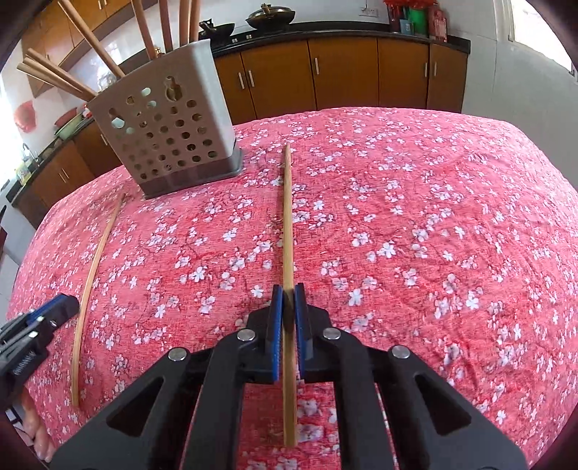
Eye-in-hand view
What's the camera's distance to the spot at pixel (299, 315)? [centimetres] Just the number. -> 9.1
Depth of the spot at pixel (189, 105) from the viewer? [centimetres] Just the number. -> 15.7
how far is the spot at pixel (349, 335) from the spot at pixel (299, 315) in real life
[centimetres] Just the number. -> 2.4
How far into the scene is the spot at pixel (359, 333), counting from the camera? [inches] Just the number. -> 4.3
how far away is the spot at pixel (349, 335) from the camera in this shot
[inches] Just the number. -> 3.0
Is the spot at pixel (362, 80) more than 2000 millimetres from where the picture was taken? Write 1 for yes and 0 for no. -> 0
